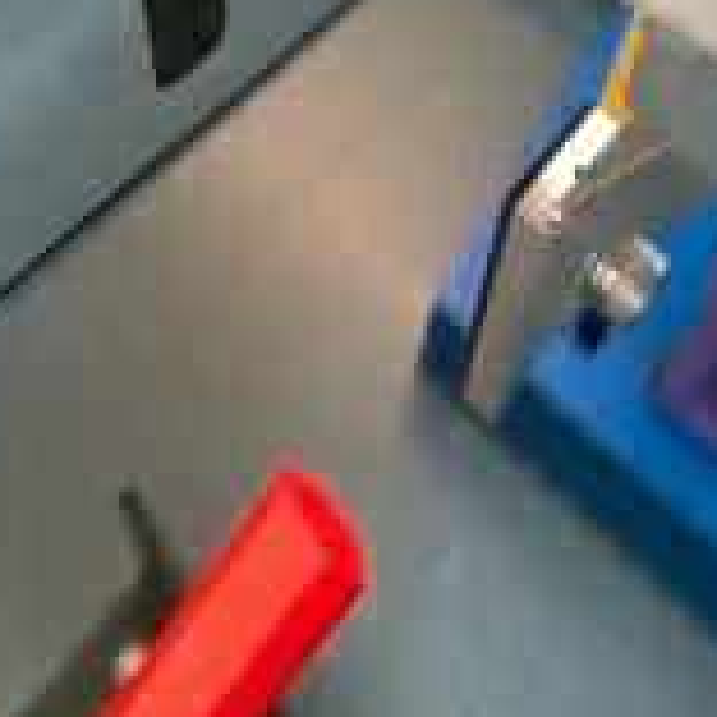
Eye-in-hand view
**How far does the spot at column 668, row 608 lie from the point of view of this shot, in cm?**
Approx. 35.9 cm.

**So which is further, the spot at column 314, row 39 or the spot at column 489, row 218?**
The spot at column 314, row 39.

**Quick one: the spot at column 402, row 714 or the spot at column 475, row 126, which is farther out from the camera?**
The spot at column 475, row 126.

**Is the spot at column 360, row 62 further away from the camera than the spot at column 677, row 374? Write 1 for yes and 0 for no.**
1

